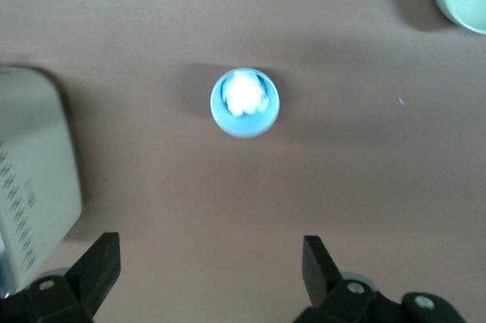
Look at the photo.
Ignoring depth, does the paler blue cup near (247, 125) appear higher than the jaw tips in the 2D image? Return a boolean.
true

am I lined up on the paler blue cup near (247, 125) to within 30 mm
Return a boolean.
false

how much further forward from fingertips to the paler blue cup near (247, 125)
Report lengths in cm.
23.2

